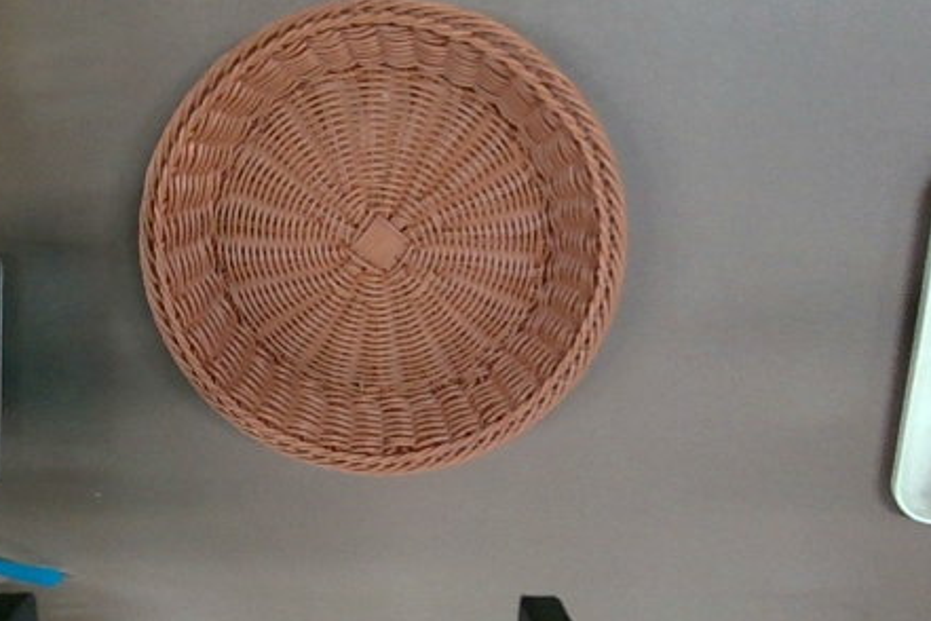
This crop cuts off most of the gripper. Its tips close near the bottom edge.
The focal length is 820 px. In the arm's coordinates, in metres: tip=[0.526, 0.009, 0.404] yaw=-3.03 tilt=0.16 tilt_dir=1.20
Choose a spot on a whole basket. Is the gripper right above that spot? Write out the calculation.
Whole basket: at (383, 233)
Going straight down, the gripper lands at: (368, 243)
Error right in the picture: about 0.009 m
Error up in the picture: about 0.006 m
Picture right, in the arm's axes = (cos(yaw), sin(yaw)) = (cos(-3.03), sin(-3.03)) = (-0.994, -0.111)
Picture up, in the arm's axes = (-sin(yaw), cos(yaw)) = (0.111, -0.994)
Move = error right * picture right + error up * picture up = 0.009 * (-0.994, -0.111) + 0.006 * (0.111, -0.994) = (-0.008, -0.007) m
Goal = tip + move = (0.526, 0.009) + (-0.008, -0.007) = (0.518, 0.002) m
Distance to move = sqrt((-0.008)^2 + (-0.007)^2) = 0.011 m
Lined up (within 0.02 m)? 0.011 < 0.02, so yes
